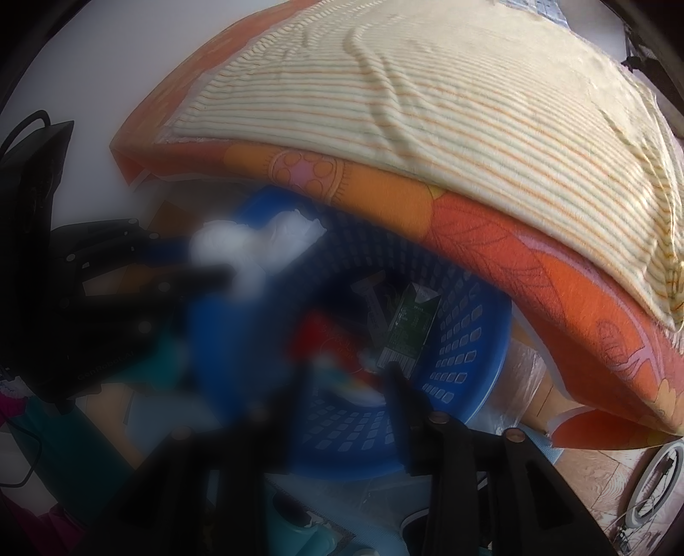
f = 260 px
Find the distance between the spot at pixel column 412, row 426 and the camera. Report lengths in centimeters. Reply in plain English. The depth is 7.1 centimeters.
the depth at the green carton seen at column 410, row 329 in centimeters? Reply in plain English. The camera is 29.1 centimeters from the green carton seen at column 410, row 329.
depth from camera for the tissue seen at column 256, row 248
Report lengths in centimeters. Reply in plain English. Approximately 14.8 centimeters.
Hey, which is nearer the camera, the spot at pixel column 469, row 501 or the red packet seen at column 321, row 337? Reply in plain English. Pretty sure it's the spot at pixel column 469, row 501.
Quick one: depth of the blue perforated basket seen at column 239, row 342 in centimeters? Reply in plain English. I'd estimate 25.1 centimeters.
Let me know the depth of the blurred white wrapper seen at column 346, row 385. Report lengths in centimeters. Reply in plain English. The depth is 33.8 centimeters.
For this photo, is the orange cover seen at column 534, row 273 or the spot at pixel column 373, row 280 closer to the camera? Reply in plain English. The orange cover seen at column 534, row 273 is closest.
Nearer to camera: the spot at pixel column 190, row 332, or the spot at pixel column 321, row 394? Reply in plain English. The spot at pixel column 190, row 332, by the look of it.
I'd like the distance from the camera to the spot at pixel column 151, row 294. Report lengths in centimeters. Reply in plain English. It's roughly 10.7 centimeters from the lens.
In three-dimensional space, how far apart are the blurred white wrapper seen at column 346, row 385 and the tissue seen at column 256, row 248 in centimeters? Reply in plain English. 24.6 centimeters or so.
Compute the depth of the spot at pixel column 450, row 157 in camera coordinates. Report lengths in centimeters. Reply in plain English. It's 11.7 centimeters away.
